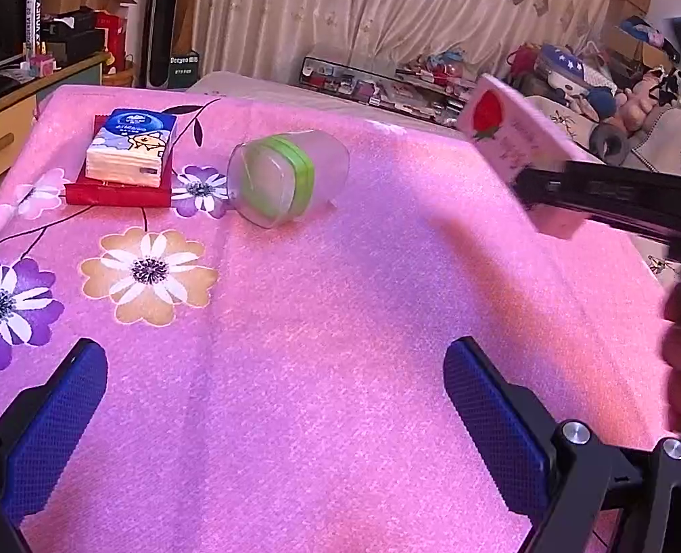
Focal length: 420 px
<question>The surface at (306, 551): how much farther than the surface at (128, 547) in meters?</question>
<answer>Subtracting the depth of the surface at (128, 547) from that of the surface at (306, 551) gives 0.020 m.</answer>
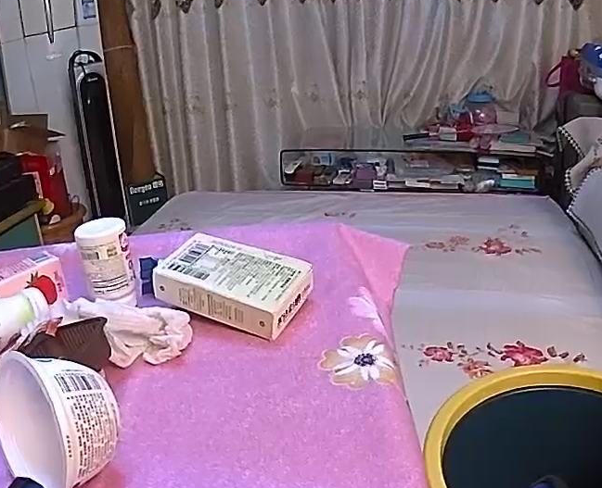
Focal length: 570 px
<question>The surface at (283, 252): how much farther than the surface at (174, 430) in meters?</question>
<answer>Subtracting the depth of the surface at (174, 430) from that of the surface at (283, 252) gives 0.216 m.</answer>
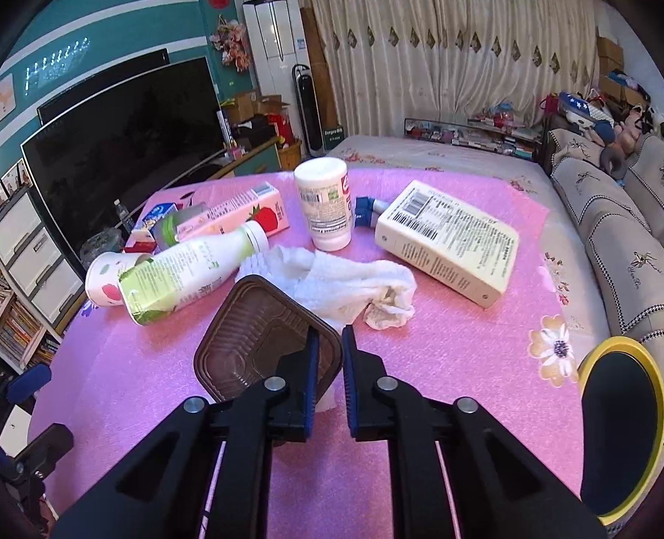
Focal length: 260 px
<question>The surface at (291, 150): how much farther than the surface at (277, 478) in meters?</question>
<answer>Subtracting the depth of the surface at (277, 478) from that of the surface at (291, 150) gives 1.950 m.</answer>
